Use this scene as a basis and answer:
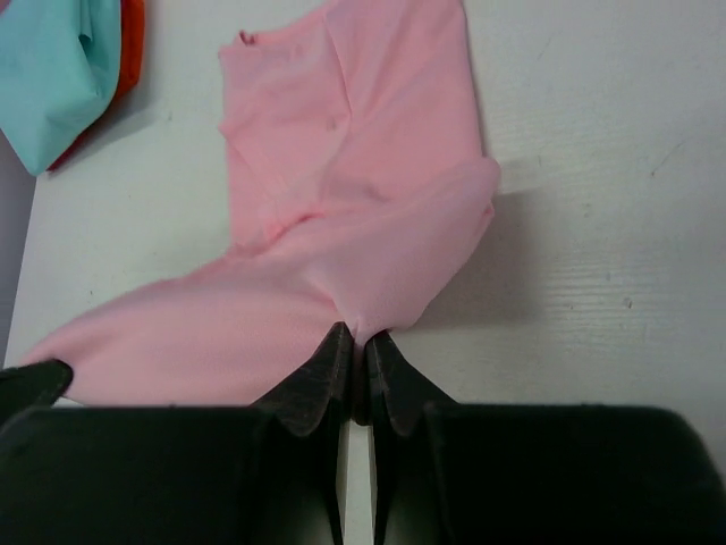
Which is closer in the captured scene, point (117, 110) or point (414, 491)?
point (414, 491)

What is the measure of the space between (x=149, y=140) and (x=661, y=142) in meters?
0.456

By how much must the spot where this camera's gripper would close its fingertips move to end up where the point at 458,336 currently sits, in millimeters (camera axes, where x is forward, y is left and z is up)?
(113, -61, -20)

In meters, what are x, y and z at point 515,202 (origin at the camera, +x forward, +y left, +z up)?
(0.258, -0.090, 0.040)

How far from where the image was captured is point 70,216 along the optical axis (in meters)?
0.536

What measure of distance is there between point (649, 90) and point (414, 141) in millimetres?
129

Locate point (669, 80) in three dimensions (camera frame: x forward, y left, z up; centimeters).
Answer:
(22.7, -15.9, 9.8)

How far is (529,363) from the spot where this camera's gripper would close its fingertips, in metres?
0.135

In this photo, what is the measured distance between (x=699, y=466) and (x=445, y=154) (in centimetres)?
25.8

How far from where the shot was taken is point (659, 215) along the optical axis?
0.721 ft

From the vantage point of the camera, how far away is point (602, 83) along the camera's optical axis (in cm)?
24.3

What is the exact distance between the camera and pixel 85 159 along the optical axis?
1.766 feet

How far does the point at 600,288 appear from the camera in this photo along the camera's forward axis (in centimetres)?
22.8

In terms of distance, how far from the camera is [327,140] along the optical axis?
0.319 m

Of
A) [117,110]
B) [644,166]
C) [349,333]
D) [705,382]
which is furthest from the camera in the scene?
[117,110]

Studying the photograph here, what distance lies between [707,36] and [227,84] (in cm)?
33.6

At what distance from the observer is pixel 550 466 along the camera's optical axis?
30mm

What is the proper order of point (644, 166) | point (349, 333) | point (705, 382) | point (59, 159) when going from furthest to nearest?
point (59, 159)
point (644, 166)
point (705, 382)
point (349, 333)

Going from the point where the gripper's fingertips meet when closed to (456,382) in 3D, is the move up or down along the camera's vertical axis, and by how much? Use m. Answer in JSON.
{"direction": "down", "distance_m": 0.045}

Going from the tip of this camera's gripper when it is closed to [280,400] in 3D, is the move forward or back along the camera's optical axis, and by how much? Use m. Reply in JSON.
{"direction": "back", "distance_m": 0.067}

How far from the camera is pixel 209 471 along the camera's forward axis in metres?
0.031

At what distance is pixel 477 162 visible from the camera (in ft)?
0.835

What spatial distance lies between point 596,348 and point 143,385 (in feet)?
0.734

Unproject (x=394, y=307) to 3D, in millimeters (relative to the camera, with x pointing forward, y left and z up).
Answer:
(140, -11, -11)

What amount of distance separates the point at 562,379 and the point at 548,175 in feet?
0.368

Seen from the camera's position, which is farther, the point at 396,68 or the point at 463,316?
the point at 396,68

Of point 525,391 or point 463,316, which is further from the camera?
point 463,316
